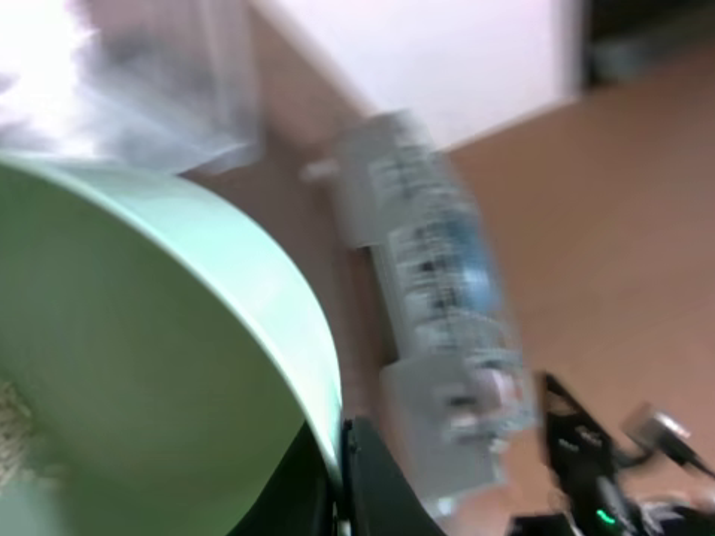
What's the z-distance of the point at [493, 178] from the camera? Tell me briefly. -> Maybe 112.8 centimeters.
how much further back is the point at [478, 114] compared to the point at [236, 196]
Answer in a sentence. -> The point at [478, 114] is 63.4 centimeters farther back.
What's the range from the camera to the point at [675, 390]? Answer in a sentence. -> It's about 94.3 centimeters away.
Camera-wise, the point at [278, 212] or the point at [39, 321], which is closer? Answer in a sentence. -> The point at [39, 321] is closer to the camera.
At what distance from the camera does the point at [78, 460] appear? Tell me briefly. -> Close to 12.7 centimeters.
